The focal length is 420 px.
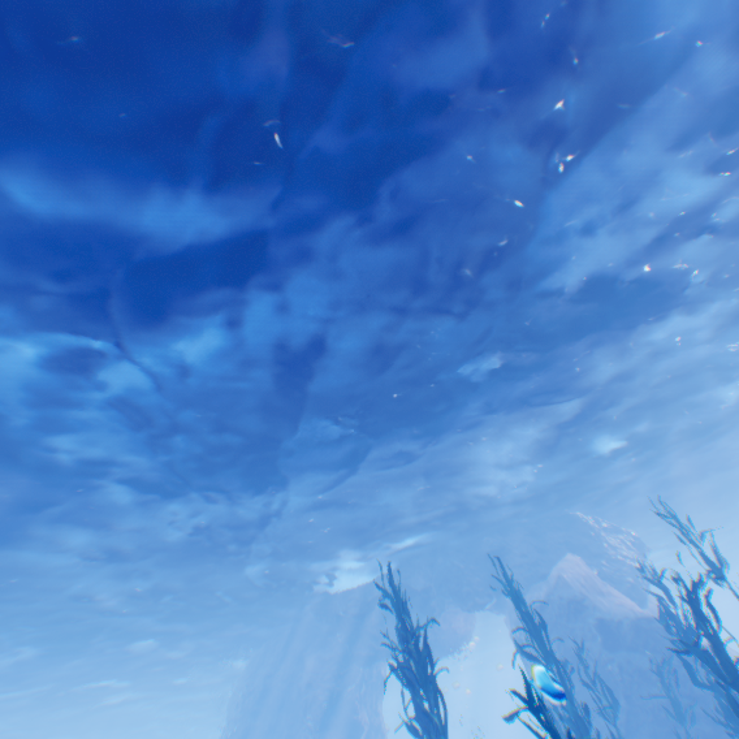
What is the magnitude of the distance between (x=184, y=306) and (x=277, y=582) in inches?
630

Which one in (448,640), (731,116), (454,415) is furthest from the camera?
(448,640)

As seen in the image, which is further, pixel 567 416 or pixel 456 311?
pixel 567 416

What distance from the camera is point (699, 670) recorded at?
42.8 ft

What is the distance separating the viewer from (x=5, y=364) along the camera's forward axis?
8.58m

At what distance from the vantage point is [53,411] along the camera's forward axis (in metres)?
9.72

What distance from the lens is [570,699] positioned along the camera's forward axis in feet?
29.4

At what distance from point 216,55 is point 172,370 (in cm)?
626

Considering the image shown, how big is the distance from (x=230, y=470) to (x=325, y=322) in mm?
6174

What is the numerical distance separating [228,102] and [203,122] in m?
0.50

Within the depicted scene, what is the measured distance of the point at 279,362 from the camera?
10012 mm

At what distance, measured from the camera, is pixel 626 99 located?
23.5ft

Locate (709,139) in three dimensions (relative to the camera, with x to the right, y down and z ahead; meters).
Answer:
(6.81, -4.60, 8.04)

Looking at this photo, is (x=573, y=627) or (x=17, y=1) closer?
(x=17, y=1)

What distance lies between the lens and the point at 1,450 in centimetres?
1027

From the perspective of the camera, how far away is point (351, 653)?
74.0 ft

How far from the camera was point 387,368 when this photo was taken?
10933 mm

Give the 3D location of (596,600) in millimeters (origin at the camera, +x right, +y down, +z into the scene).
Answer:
(8503, 8602, 15637)

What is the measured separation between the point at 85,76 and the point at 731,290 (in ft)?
50.4

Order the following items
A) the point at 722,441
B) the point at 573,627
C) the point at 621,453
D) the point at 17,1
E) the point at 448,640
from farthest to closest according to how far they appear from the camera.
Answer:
1. the point at 448,640
2. the point at 722,441
3. the point at 621,453
4. the point at 573,627
5. the point at 17,1

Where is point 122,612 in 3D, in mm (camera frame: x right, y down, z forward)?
(-10635, 10448, 18570)

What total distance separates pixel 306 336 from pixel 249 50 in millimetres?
5359

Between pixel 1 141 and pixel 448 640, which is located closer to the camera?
pixel 1 141
